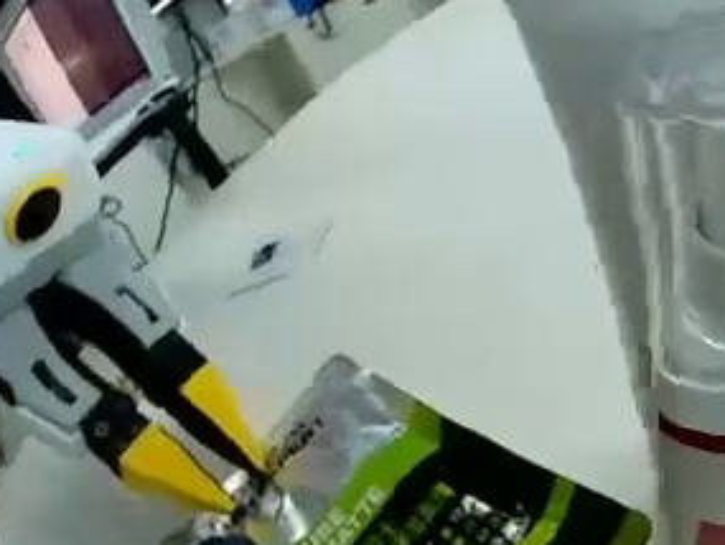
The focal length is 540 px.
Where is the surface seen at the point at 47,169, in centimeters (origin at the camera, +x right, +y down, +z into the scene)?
(-11.4, -4.5, 17.1)

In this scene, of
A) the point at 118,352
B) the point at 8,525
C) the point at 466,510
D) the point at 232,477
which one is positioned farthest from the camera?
the point at 8,525

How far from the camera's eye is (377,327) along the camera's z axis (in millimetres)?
241

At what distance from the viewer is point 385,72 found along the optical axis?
0.65 m

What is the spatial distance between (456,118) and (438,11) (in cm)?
62.9

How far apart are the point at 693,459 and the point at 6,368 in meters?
0.22

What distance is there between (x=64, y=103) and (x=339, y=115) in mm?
429

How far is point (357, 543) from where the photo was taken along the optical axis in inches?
5.90

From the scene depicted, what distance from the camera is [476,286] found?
22.8 centimetres

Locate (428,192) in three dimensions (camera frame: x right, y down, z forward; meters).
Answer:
(0.039, -0.049, 0.323)

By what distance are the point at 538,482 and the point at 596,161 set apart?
98 millimetres

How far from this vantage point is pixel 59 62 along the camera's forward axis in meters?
0.62

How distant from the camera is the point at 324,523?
0.16m

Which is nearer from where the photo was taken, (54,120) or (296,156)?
(296,156)

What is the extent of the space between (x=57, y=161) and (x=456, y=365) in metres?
0.17

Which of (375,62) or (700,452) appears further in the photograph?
(375,62)

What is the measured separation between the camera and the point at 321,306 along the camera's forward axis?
0.918 feet

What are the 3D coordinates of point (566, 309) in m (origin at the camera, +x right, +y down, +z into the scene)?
(0.075, 0.012, 0.191)

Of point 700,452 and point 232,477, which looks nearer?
point 700,452

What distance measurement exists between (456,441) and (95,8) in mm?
624

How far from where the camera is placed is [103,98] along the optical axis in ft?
2.04

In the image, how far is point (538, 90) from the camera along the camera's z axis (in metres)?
0.38

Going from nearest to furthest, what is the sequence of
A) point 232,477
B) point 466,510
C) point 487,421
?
point 466,510, point 487,421, point 232,477
